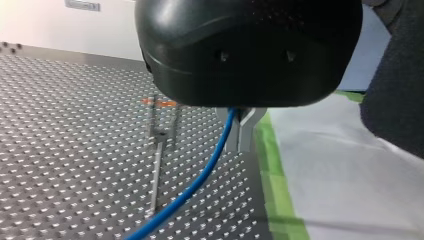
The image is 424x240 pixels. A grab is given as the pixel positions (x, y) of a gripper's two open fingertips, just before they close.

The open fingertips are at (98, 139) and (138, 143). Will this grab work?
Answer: No

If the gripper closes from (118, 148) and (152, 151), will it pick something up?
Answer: No

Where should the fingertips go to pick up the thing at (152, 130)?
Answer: [[134, 141], [170, 143]]

